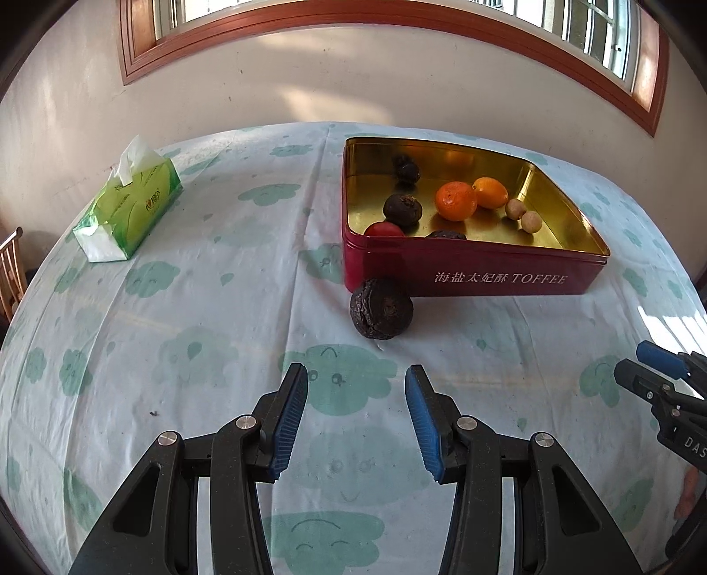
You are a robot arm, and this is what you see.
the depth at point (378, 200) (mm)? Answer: 260mm.
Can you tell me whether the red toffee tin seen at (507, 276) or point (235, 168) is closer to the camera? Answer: The red toffee tin seen at (507, 276).
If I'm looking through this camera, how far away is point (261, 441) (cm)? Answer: 7.0cm.
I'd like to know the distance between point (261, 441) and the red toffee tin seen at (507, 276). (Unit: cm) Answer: 18.0cm.
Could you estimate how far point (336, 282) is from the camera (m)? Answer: 0.195m.
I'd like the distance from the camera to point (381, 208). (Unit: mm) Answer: 252mm.
